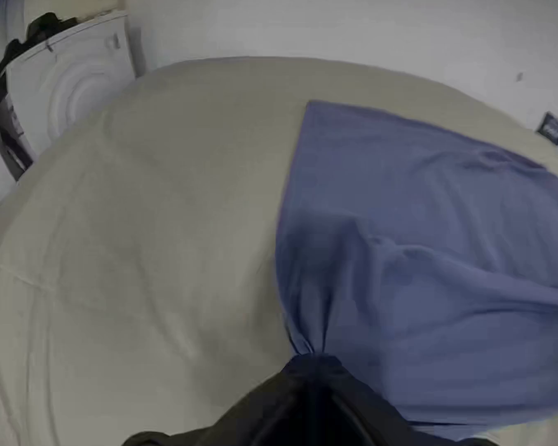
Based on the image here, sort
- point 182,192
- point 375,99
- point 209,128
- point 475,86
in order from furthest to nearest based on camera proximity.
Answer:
point 475,86, point 375,99, point 209,128, point 182,192

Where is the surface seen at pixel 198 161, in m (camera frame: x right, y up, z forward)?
(-0.088, 0.068, 0.246)

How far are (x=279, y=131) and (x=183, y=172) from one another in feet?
0.405

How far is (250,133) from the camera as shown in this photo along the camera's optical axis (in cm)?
28.0

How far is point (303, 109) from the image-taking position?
0.333 meters

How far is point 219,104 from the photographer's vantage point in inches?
14.74

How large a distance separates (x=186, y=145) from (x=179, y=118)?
0.387ft

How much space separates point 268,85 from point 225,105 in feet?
0.477

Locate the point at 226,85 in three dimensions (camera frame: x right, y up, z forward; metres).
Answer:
(-0.127, 0.316, 0.480)

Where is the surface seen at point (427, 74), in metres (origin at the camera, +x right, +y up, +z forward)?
(0.519, 0.596, 0.656)

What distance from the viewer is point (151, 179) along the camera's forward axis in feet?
0.772

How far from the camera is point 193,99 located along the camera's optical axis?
1.410 ft

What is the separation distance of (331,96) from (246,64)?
0.522 m

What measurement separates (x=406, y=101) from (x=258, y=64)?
54.8 cm

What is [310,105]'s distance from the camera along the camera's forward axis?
34.7 cm

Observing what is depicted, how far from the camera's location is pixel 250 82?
483mm

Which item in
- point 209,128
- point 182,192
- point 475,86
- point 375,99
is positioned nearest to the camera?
point 182,192

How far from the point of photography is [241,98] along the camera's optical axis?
0.389m

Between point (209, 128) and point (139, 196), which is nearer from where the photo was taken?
point (139, 196)

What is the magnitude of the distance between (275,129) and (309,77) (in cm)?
34.5

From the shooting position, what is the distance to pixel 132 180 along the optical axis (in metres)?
0.241

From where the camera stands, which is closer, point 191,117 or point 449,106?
point 191,117

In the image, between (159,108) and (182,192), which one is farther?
(159,108)
